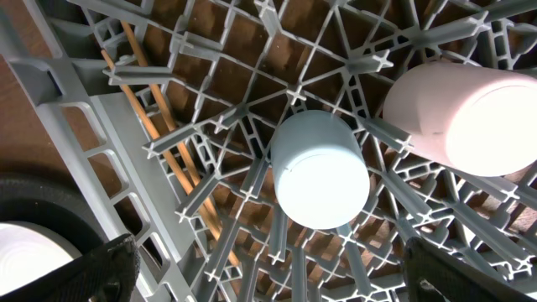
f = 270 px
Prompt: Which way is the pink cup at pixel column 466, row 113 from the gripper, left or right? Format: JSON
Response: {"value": "right"}

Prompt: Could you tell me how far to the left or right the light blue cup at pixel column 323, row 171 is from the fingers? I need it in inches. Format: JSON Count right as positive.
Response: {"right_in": 1.3}

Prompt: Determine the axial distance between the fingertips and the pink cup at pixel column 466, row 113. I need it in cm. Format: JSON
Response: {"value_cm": 7.0}

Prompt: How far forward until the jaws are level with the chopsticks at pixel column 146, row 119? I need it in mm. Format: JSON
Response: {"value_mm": 171}

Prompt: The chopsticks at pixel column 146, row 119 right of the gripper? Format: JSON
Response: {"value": false}

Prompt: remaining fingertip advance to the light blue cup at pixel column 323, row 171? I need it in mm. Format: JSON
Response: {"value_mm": 70}

